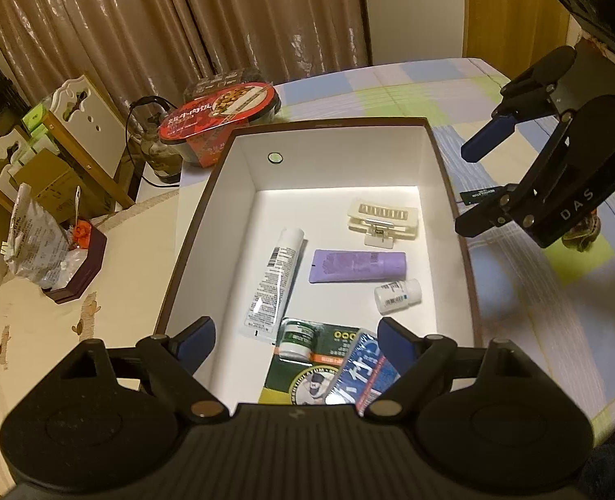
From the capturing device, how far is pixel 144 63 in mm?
1137

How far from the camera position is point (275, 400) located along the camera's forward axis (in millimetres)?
278

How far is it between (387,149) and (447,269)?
0.577 ft

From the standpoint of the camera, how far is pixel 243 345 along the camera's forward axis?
32.3cm

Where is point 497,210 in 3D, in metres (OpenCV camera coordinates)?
(0.124, -0.026, 0.170)

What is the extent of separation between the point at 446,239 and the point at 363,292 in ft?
0.37

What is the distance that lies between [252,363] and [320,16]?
1540mm

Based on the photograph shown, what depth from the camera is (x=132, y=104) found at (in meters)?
0.86

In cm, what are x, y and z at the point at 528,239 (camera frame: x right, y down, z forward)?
(29.9, -1.3, 33.1)

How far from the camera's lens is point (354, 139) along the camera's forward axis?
0.36 m

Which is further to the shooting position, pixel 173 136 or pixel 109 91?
pixel 109 91

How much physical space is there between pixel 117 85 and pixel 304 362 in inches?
64.71

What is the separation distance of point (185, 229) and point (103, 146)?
32.26 inches

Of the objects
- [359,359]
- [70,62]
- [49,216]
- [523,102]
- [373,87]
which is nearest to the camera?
[523,102]

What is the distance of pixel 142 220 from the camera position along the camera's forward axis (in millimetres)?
866

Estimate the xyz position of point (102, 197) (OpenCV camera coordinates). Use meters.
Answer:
(-0.754, -0.193, 0.923)

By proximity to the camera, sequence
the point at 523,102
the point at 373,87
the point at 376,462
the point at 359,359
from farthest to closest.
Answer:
the point at 373,87
the point at 359,359
the point at 523,102
the point at 376,462

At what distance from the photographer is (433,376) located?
72 mm

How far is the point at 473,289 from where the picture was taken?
0.665 ft

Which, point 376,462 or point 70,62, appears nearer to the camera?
point 376,462

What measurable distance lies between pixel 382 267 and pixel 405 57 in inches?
44.86

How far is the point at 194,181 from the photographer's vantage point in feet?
1.61

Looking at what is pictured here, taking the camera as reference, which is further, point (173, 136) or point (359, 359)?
point (173, 136)
